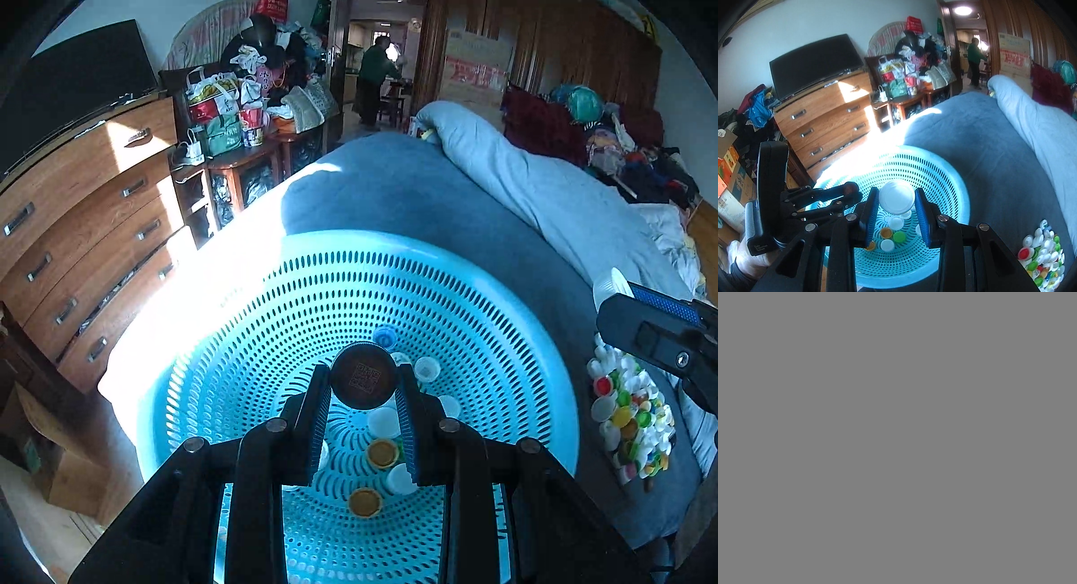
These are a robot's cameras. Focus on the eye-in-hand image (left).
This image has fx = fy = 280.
Please tell me the depth of the turquoise basket located at (516, 323) as seen from the camera. Answer in cm. Just the number.
23.4
distance camera the blue bed cover located at (404, 188)
Answer in cm. Just the number.
65.3
From the viewpoint of this shot, is the brown cap located at (365, 381) under 8 centimetres away?
No
Distance of point (148, 144) from the lens? Answer in cm. Just the number.
54.2
Tell me the distance between the camera and point (383, 298). Answer in cm. Just the number.
31.9
